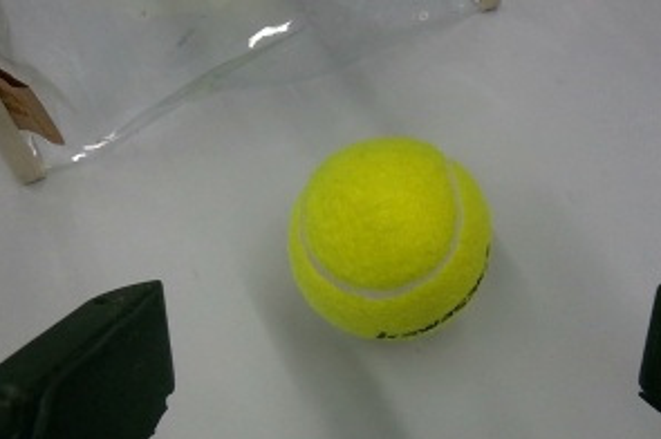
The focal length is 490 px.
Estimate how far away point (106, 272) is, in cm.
19.3
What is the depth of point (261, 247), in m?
0.198
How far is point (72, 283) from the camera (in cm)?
19.1
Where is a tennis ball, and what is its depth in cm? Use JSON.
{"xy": [390, 227], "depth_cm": 13.1}
